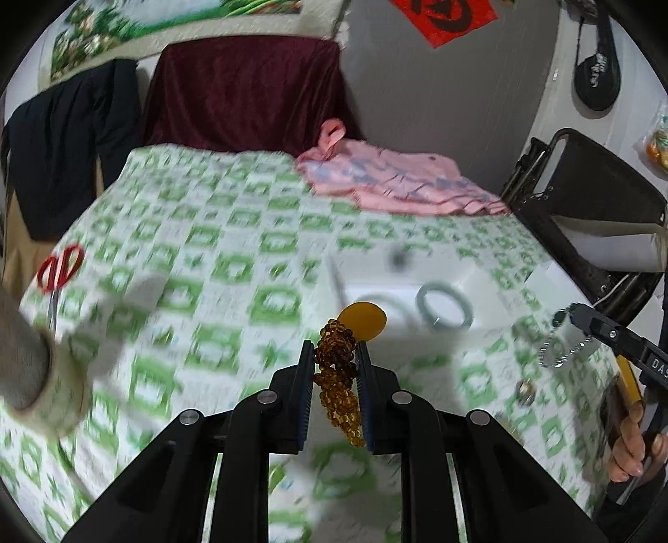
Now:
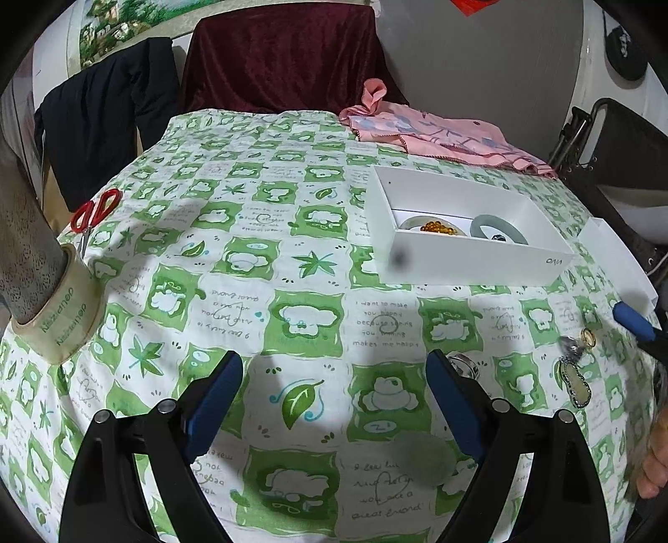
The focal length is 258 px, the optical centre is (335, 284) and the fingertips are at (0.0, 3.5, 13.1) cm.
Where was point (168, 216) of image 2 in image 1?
[133, 290]
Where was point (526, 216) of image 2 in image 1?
[471, 280]
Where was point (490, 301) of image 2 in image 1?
[429, 375]
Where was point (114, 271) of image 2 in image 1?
[91, 351]
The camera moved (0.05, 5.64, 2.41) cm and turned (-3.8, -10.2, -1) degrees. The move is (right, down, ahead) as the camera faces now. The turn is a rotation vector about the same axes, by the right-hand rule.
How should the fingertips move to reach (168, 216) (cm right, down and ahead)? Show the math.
Match in image 1: (133, 290)
Lens distortion: too large to triangulate
Estimated depth ≈ 20.9 cm
Right of the camera ≈ -16.4 cm
Down from the camera ≈ -6.6 cm
Offset = (right, down, depth) - fingertips = (-16.4, -6.6, 20.9) - (0.0, 3.5, 13.1) = (-16.4, -10.1, 7.8) cm
If I closed now, would that point be between the fingertips? no
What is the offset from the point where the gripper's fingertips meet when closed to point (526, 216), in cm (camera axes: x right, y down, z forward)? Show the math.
Match in image 1: (471, 280)
Lens distortion: too large to triangulate
Estimated depth ≈ 22.0 cm
Right of the camera ≈ 21.2 cm
Down from the camera ≈ -7.5 cm
Offset = (right, down, depth) - fingertips = (21.2, -7.5, 22.0) - (0.0, 3.5, 13.1) = (21.2, -11.0, 8.9) cm
If I closed now, would that point be between the fingertips? no
